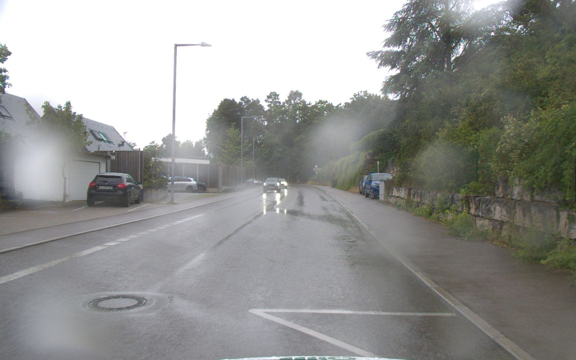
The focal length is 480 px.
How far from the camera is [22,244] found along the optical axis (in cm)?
1009

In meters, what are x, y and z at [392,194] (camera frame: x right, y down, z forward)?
(5.49, 0.90, 26.58)

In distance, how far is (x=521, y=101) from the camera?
17878 mm

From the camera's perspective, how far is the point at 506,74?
66.4 feet

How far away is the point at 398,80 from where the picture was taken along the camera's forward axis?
31.0m

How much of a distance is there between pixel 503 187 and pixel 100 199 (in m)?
16.6

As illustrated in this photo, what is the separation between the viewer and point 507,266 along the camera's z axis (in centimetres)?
827

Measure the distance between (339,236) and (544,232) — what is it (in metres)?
5.50

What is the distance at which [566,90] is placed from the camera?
50.3ft

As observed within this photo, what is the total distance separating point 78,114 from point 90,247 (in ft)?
49.2

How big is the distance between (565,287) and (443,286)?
1600 mm

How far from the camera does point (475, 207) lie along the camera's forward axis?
42.5ft

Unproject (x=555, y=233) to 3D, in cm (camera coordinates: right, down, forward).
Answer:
(472, 96, 871)

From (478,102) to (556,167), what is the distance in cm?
1223

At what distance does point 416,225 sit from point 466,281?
824 cm

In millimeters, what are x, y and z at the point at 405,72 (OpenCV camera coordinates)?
(6965, -6141, 29930)

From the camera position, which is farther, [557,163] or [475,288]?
[557,163]

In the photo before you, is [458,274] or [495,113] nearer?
[458,274]

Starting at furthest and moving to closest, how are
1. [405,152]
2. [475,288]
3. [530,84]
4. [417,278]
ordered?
[405,152]
[530,84]
[417,278]
[475,288]

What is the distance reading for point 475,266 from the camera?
843 centimetres

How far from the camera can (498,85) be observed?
1893 cm

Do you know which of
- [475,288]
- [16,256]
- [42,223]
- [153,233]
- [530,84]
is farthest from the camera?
[530,84]
